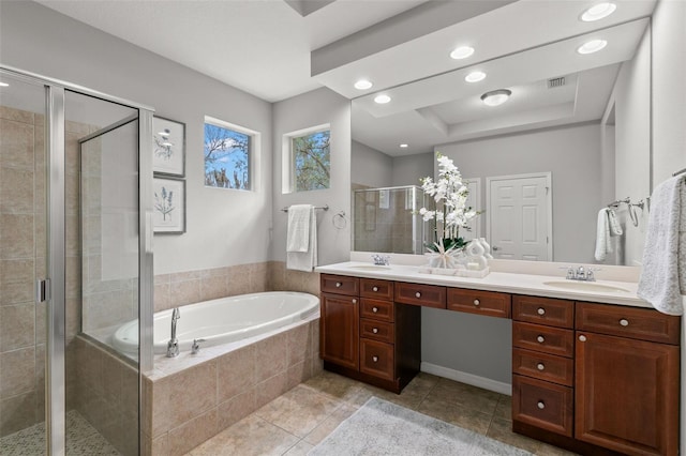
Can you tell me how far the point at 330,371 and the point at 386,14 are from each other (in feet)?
8.75

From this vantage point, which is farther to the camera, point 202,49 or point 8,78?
point 202,49

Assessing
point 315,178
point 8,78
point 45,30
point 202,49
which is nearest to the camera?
point 8,78

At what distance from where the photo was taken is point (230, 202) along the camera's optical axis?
3197 millimetres

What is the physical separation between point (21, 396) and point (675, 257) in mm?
2936

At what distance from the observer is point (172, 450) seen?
1.67 metres

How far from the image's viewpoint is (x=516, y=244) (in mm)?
2252

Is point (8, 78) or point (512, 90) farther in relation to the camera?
point (512, 90)

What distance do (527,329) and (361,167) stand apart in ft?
6.08

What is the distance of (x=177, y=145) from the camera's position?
2730 millimetres

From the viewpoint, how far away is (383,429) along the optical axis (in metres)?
1.91

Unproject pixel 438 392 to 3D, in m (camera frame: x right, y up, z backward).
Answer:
(0.71, -1.22, -2.36)

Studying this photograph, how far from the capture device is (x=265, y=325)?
2.29m

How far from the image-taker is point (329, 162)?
3223mm

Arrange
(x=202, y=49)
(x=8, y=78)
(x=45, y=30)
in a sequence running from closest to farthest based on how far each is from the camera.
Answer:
1. (x=8, y=78)
2. (x=45, y=30)
3. (x=202, y=49)

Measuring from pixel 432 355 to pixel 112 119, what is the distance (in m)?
2.76

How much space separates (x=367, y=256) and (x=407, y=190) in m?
0.73

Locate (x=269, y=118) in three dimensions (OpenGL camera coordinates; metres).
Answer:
(-0.83, 1.24, -3.59)

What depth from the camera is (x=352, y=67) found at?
233cm

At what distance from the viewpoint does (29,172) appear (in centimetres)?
156

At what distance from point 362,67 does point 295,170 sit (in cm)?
153

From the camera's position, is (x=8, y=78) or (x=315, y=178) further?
(x=315, y=178)

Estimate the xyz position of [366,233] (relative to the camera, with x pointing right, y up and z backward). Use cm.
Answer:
(22, -6, -298)
